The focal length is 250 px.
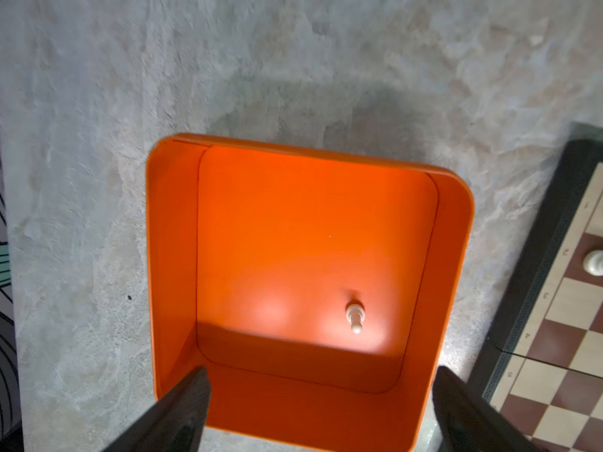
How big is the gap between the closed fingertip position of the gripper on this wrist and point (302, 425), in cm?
12.5

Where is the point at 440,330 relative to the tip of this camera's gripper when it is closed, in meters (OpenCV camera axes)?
(0.077, 0.005, 0.051)

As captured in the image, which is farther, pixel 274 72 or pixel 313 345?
pixel 313 345

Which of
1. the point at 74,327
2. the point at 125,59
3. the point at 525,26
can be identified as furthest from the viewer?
the point at 74,327

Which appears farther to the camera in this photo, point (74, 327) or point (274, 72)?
point (74, 327)

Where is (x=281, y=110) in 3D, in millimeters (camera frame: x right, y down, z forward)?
(-14, -79, 191)

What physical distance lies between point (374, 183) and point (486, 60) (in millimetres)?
103

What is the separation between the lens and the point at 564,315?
166 mm

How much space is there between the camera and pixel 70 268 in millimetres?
248

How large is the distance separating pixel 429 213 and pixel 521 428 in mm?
181

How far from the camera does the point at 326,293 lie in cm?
20.8

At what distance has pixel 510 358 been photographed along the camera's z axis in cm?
17.9

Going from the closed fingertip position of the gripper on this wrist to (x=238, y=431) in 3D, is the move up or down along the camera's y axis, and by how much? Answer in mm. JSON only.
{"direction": "down", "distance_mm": 80}

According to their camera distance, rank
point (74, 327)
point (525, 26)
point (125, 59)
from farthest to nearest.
point (74, 327) → point (125, 59) → point (525, 26)

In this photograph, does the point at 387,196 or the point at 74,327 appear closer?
the point at 387,196

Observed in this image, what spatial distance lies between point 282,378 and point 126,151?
8.74 inches

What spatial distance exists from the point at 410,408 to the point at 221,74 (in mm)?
264

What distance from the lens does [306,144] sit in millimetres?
192

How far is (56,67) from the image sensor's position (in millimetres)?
213

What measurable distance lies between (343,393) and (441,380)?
162mm

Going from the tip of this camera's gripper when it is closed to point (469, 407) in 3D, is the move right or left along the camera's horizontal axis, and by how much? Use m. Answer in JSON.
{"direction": "right", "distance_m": 0.042}

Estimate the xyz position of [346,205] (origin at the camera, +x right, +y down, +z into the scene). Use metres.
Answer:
(0.034, -0.014, 0.192)

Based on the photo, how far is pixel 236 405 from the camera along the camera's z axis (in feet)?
0.645

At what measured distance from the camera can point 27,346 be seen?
0.276 m

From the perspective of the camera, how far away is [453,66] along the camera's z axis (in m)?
0.166

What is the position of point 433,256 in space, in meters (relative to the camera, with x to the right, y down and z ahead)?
(0.094, 0.021, 0.174)

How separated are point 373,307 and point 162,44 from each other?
24.5 cm
